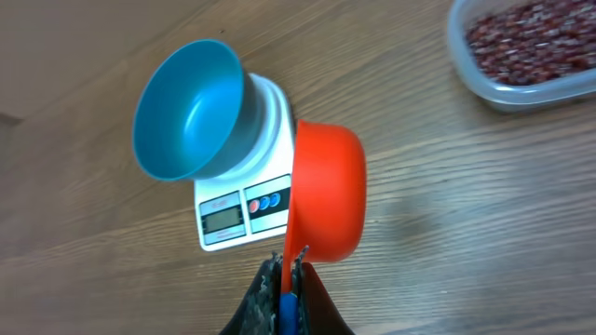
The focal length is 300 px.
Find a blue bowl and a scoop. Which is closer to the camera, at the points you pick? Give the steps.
Blue bowl: pixel (199, 115), depth ~ 40.5 cm
Scoop: pixel (328, 194), depth ~ 10.6 cm
Comparison: 10.6 < 40.5
Answer: scoop
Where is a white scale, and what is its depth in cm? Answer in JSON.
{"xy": [240, 198], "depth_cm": 36.7}
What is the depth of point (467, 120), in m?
0.289
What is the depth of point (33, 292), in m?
0.569
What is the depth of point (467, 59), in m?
0.234
